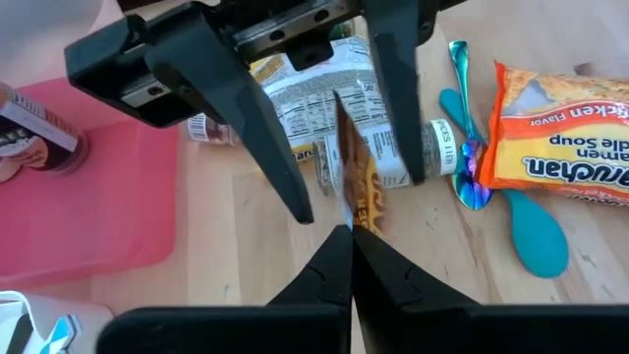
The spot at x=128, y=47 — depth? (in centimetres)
12.2
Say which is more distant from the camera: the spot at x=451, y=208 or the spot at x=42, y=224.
spot at x=42, y=224
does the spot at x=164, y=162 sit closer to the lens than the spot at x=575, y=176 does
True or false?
false
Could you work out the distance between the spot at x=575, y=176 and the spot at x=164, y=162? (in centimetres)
33.1
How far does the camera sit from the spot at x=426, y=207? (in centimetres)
26.3
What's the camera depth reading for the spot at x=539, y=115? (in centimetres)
24.3
